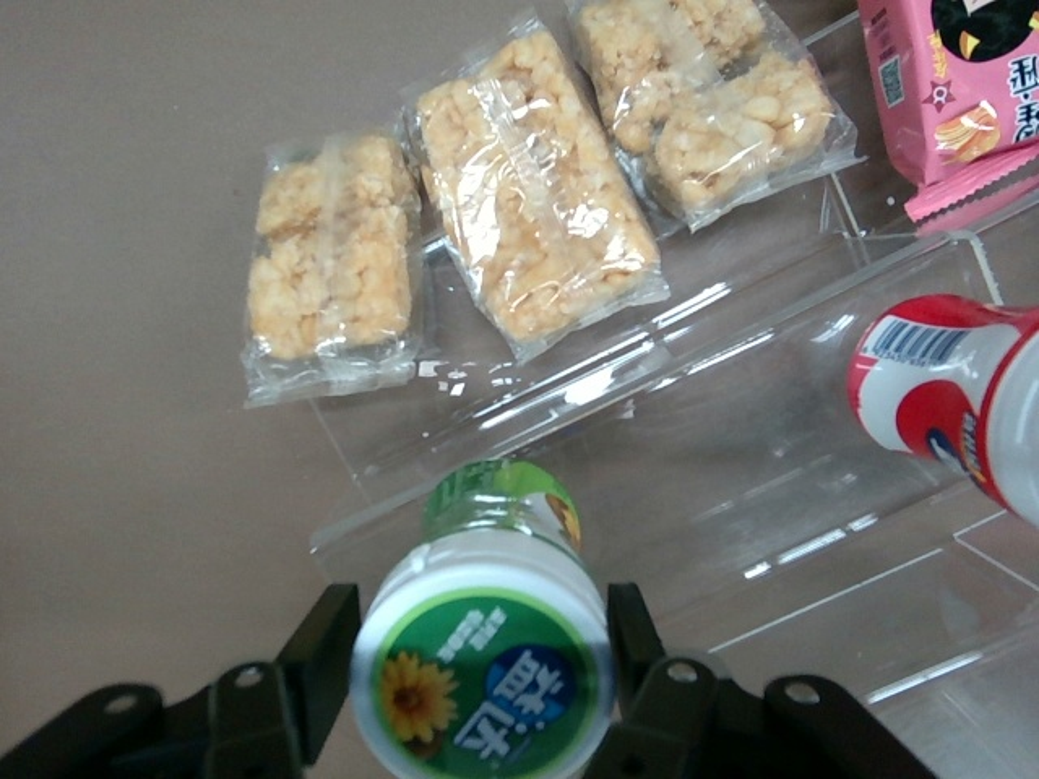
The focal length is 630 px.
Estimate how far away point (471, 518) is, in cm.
14.8
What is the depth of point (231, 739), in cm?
8.4
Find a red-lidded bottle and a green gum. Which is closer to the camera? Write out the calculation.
Red-lidded bottle: at (945, 395), depth ≈ 15.1 cm
Green gum: at (484, 659), depth ≈ 12.4 cm
Depths: 12.4 < 15.1
Closer: green gum
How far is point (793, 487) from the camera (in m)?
0.29
